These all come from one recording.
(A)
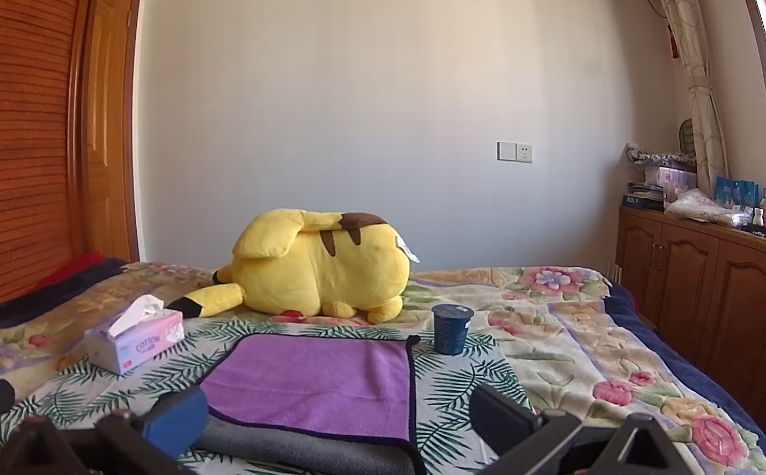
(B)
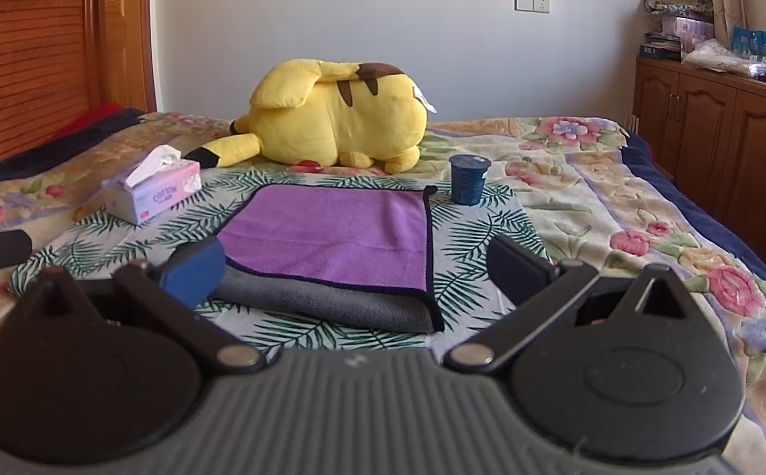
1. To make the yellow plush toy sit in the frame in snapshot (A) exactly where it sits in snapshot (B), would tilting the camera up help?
No
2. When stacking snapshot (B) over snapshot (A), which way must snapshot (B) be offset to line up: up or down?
Down
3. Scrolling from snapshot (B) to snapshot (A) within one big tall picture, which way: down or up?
Up
